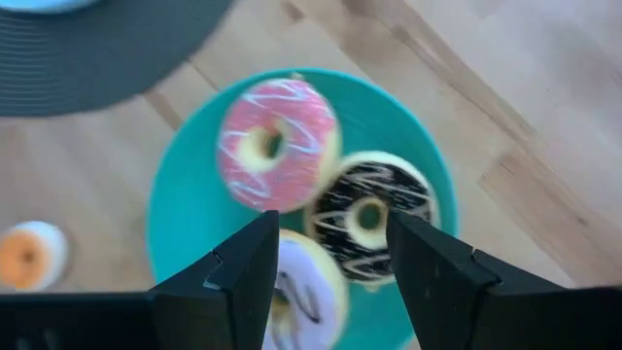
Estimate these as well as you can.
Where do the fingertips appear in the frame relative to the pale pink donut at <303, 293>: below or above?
In the frame, the fingertips are above the pale pink donut at <303, 293>.
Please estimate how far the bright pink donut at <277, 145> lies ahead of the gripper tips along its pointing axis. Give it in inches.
Approximately 3.7 inches.
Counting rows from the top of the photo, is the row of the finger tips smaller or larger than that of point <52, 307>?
The row number is smaller for the finger tips.
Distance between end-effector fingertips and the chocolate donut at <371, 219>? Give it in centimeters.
I estimate 9.1 centimeters.
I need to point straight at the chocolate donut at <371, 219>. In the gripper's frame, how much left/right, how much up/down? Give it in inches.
Move 1.1 inches right and 1.5 inches down.
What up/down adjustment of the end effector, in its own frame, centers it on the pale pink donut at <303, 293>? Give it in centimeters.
Go 6.4 centimeters down.
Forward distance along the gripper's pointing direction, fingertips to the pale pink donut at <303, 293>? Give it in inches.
1.6 inches forward.
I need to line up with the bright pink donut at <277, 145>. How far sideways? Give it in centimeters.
3.0 centimeters left, roughly.
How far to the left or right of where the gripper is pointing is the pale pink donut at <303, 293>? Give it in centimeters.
1.3 centimeters left, approximately.
